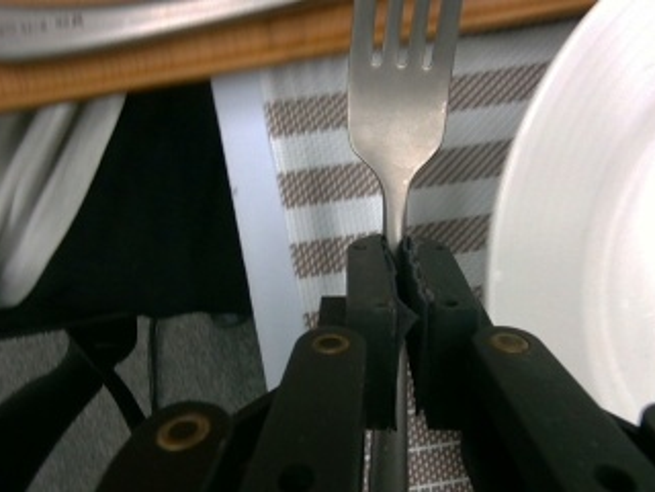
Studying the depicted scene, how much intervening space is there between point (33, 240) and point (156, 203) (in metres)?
0.06

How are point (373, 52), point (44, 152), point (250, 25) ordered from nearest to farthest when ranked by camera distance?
point (373, 52)
point (250, 25)
point (44, 152)

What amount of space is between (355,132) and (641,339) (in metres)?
0.12

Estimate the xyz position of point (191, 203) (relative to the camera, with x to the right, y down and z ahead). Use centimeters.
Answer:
(-7.3, -2.3, 24.5)

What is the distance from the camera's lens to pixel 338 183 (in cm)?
14.2

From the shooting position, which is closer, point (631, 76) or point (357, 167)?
point (631, 76)

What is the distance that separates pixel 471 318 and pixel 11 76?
0.502 feet

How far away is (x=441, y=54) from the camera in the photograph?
0.315 feet

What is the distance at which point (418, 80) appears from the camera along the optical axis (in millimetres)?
97

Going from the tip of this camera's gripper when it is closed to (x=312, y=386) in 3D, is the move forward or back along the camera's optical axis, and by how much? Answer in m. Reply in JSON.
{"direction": "back", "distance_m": 0.050}

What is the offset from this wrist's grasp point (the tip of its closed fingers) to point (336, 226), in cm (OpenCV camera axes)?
(-1.3, -1.3, 3.1)

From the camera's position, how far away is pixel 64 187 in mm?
228

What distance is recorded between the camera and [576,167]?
0.11 meters

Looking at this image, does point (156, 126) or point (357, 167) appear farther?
point (156, 126)

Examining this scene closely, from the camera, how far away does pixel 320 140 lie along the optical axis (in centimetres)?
14.2

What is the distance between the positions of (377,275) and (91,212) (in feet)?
0.66

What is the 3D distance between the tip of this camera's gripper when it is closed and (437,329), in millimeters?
38

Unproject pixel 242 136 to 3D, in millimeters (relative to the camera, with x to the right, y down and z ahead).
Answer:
(-26, -35, 143)

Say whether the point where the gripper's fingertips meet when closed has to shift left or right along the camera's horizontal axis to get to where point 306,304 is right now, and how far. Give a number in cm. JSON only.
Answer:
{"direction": "left", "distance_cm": 2.3}

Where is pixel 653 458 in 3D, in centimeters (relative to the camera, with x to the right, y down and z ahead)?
(4.1, 2.7, 5.3)

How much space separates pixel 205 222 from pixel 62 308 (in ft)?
0.36

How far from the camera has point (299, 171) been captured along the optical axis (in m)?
0.14

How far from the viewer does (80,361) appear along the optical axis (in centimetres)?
39.4

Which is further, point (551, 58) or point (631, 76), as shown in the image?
point (551, 58)

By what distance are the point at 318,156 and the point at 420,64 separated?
52mm

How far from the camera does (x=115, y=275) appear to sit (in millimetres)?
258

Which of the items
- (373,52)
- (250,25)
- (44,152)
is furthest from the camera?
(44,152)
